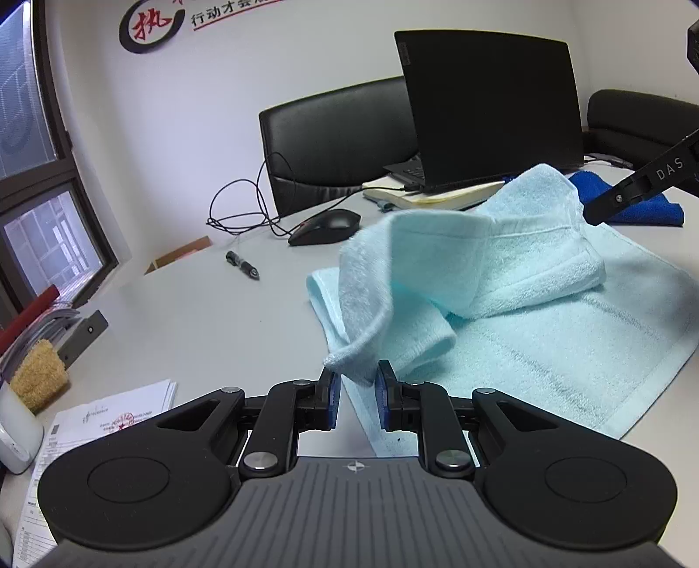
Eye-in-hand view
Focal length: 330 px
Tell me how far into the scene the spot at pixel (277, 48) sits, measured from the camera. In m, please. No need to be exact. 1.3 meters
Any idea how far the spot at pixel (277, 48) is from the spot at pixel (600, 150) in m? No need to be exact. 2.1 meters
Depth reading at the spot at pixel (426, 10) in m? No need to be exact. 1.3 meters
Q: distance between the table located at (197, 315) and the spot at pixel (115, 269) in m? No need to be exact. 1.4 meters
